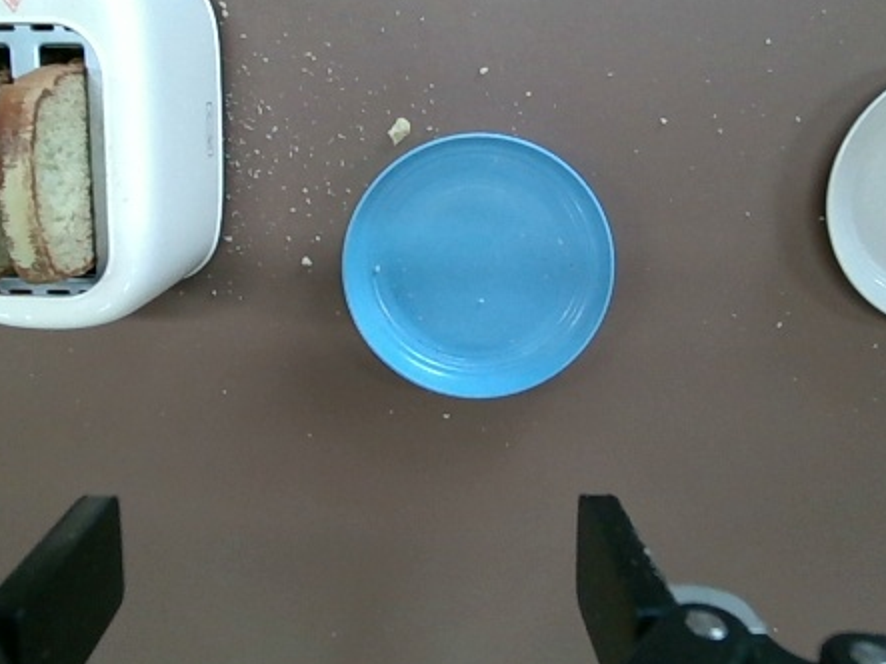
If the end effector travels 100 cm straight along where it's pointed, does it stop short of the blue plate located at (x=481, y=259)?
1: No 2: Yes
1: No
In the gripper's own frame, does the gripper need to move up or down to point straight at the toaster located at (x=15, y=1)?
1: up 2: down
1: up
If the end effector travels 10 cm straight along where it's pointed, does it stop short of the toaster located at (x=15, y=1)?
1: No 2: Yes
2: Yes
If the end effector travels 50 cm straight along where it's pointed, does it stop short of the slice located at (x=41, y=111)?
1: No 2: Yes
1: No
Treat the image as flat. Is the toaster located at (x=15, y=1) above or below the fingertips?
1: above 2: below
1: above
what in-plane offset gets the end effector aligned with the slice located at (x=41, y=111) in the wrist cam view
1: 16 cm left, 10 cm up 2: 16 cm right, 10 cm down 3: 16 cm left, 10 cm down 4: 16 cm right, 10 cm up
1: 16 cm left, 10 cm up
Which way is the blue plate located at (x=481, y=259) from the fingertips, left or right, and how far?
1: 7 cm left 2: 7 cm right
2: 7 cm right
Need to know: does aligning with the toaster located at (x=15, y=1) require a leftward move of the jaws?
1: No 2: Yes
2: Yes
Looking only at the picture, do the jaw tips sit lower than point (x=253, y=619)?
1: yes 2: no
2: no
